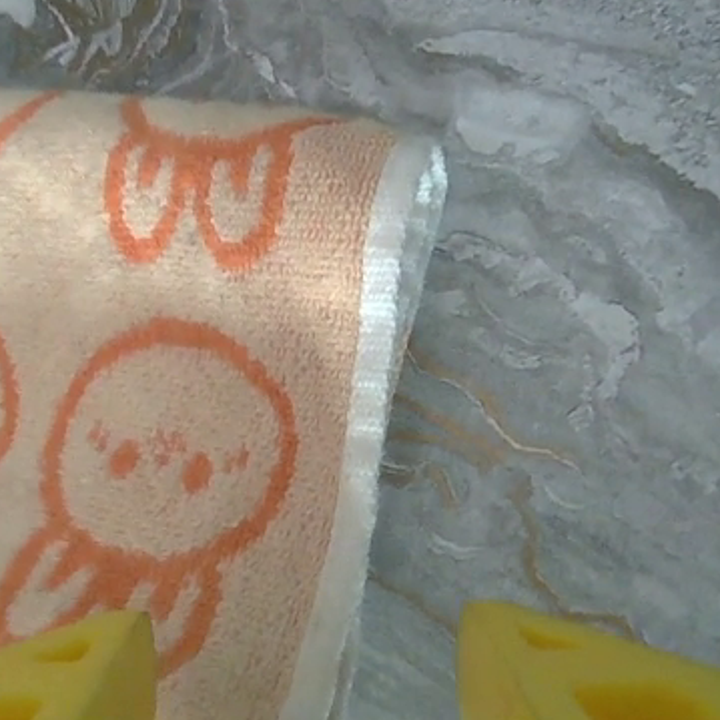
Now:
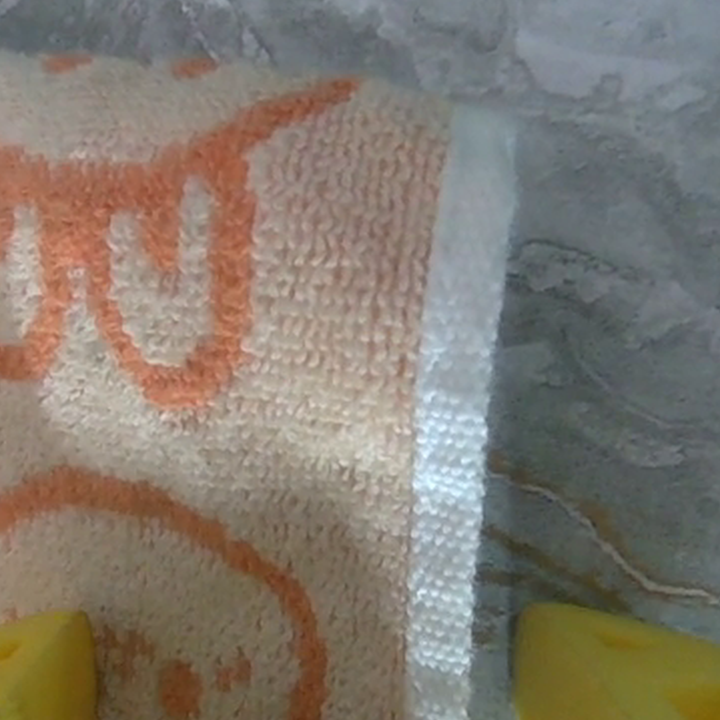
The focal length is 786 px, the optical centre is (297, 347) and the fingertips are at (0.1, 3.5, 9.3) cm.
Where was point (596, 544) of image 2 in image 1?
[483, 417]
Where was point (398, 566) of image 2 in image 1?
[347, 374]
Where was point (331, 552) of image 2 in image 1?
[309, 370]
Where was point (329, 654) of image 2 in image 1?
[299, 444]
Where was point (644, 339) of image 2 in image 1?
[520, 291]
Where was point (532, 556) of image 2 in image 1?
[442, 424]
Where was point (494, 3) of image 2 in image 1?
[445, 103]
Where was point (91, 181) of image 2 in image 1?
[207, 145]
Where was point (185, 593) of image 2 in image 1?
[216, 403]
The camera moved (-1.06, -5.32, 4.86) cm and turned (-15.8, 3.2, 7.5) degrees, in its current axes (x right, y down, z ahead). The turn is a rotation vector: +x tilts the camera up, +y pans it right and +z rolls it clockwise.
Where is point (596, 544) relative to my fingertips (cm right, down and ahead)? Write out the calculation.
In image 1: (483, 417)
Lens distortion: small
Without the rotation = (483, 417) rotated by (15.8, -3.2, -7.5) degrees = (433, 177)
Disparity in y = 177 - 544 = -367 px
Pixels from centre = 177 - 347 = -170 px
Depth = (focal length * move down - pixels from centre * move ahead) / disparity = (786 * (-5.32) - (-170) * 4.86) / (-367) = (-4181.52 - (-826.2)) / (-367) = -3355.32 / (-367) = 9.1 cm
Right of the camera = (x - centre x) * depth / focal length = (596 - 297) * 9.1 / 786 = 3.5 cm
Down from the camera = (y - centre y) * depth / focal length = (544 - 347) * 9.1 / 786 = 2.3 cm
Offset = (right, down, depth) - fingertips = (3.5, 2.3, 9.1) - (0.1, 3.5, 9.3) = (3.4, -1.2, -0.2) cm
If I closed now, would that point be between the fingertips? maybe
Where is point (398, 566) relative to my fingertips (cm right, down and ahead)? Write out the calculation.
In image 1: (347, 374)
Lens distortion: small
Without the rotation = (347, 374) rotated by (15.8, -3.2, -7.5) degrees = (292, 150)
Disparity in y = 150 - 566 = -416 px
Pixels from centre = 150 - 347 = -197 px
Depth = (focal length * move down - pixels from centre * move ahead) / disparity = (786 * (-5.32) - (-197) * 4.86) / (-416) = (-4181.52 - (-957.42)) / (-416) = -3224.1 / (-416) = 7.8 cm
Right of the camera = (x - centre x) * depth / focal length = (398 - 297) * 7.8 / 786 = 1.0 cm
Down from the camera = (y - centre y) * depth / focal length = (566 - 347) * 7.8 / 786 = 2.2 cm
Offset = (right, down, depth) - fingertips = (1.0, 2.2, 7.8) - (0.1, 3.5, 9.3) = (0.9, -1.3, -1.5) cm
If I closed now, would that point be between the fingertips? no
